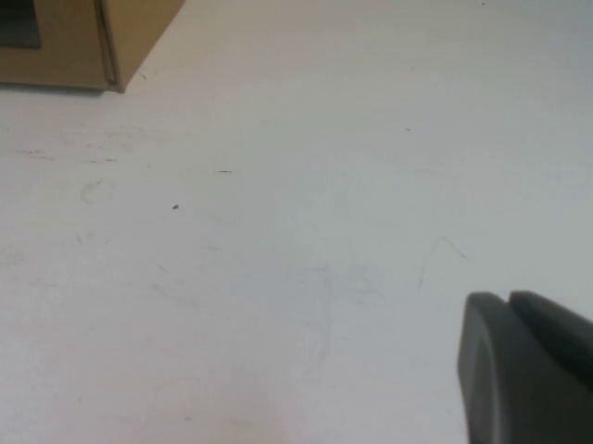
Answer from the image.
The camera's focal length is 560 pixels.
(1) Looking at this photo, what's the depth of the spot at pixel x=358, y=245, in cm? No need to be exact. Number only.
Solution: 32
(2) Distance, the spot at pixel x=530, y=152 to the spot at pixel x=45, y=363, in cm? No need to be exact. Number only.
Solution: 33
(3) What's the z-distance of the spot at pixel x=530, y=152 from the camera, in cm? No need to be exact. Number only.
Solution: 39
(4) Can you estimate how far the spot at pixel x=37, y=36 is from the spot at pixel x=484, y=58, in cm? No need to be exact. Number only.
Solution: 37
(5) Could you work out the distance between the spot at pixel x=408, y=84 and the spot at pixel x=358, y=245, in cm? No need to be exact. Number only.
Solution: 21
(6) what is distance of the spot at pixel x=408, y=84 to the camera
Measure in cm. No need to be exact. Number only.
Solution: 47
